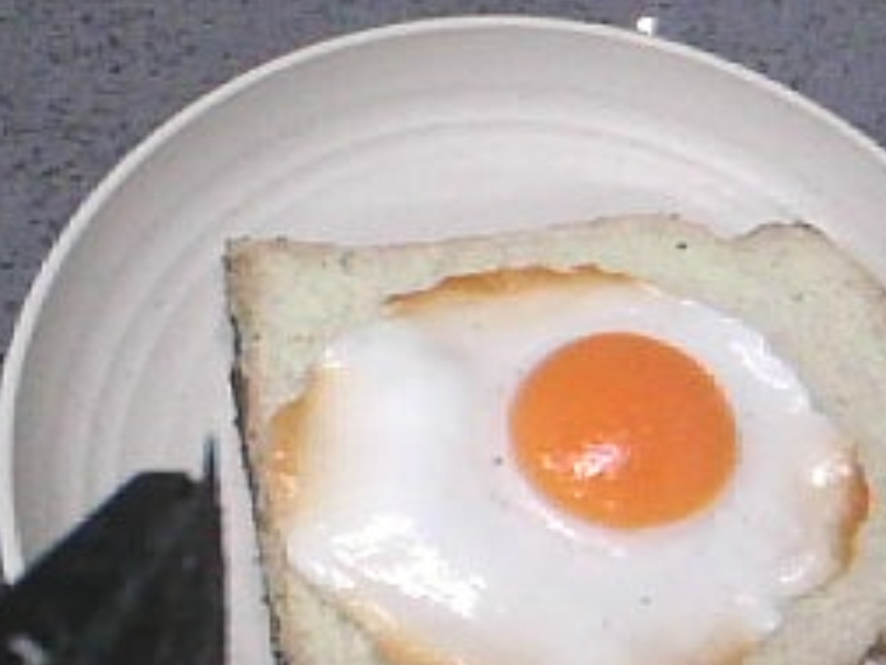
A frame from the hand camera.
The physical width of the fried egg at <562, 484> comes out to 88 mm.
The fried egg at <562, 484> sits 300 mm from the camera.
